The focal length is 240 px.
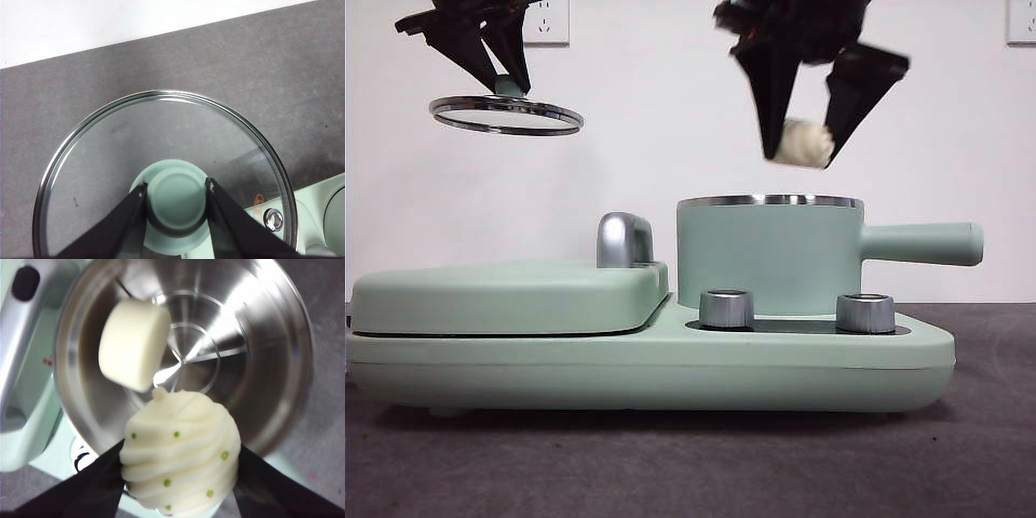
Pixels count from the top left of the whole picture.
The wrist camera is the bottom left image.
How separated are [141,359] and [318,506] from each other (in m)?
0.12

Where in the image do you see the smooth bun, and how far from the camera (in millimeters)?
(133, 345), 154 millimeters

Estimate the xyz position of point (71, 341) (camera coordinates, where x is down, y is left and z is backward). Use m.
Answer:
(-0.028, 0.064, -0.148)

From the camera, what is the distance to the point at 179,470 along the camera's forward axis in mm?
90

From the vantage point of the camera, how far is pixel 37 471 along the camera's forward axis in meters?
0.31

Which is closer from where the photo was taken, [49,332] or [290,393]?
[290,393]

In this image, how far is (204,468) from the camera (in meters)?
0.09

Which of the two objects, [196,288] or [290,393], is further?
[196,288]

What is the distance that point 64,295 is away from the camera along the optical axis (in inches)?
7.46

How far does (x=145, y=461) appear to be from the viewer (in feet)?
0.31

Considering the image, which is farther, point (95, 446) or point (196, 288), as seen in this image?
point (196, 288)

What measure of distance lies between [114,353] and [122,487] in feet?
0.28

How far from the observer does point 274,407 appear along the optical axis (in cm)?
16.2

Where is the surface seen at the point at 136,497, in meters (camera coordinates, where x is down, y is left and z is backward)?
(0.043, 0.016, -0.097)

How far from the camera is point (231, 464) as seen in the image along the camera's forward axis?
3.80 inches

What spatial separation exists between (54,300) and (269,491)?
0.19 metres

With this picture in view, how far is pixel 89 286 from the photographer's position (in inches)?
5.72

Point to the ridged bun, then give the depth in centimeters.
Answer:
[180,451], 9.1 centimeters

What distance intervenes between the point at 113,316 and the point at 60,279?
58mm
